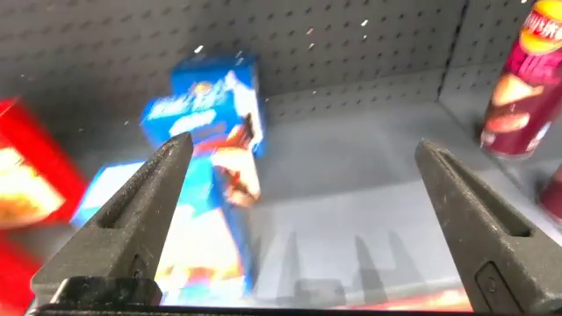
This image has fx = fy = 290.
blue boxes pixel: (211, 114)
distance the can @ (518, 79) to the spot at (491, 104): 47 mm.
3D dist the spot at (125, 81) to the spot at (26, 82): 132 mm.
